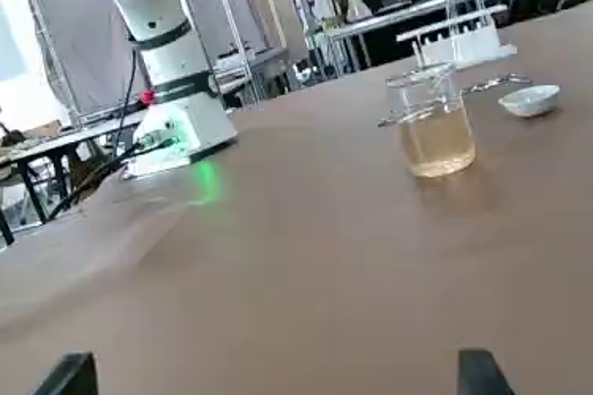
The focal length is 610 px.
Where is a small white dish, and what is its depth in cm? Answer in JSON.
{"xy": [527, 103], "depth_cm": 68.9}
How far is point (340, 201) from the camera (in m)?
0.624
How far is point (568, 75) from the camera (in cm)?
86.2
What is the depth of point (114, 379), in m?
0.395
